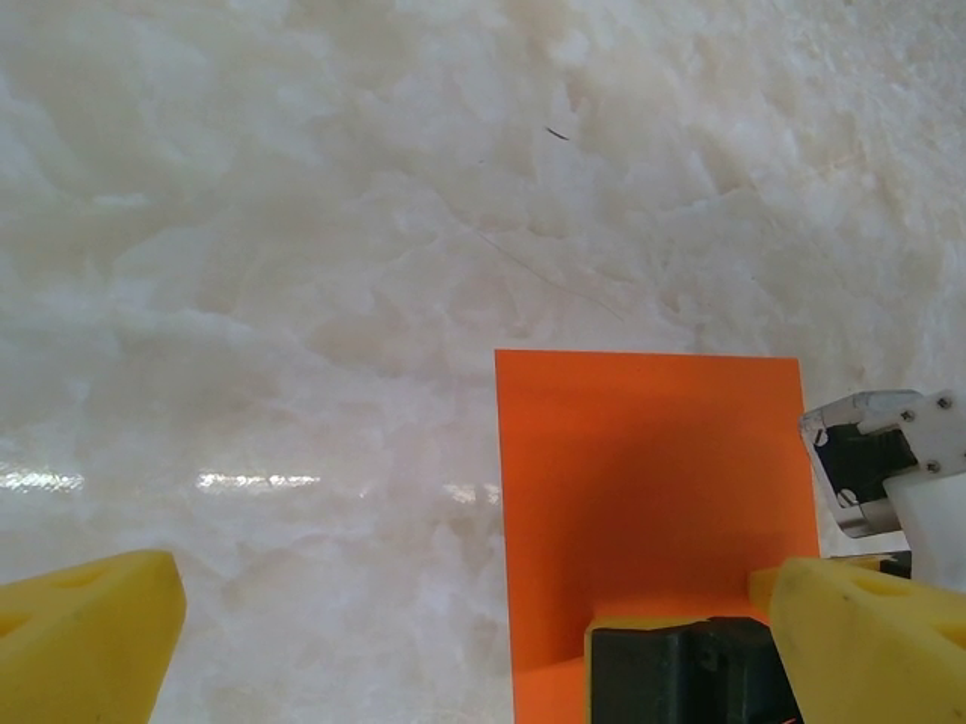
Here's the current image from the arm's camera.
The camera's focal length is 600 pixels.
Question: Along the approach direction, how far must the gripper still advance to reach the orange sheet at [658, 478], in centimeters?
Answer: The orange sheet at [658, 478]: 14.0 centimeters.

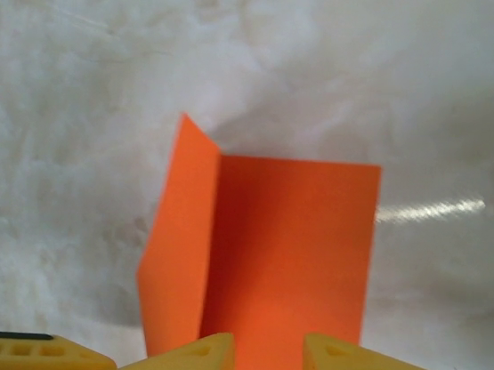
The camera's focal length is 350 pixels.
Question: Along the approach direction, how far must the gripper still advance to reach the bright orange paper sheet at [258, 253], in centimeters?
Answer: The bright orange paper sheet at [258, 253]: 5.8 centimeters.

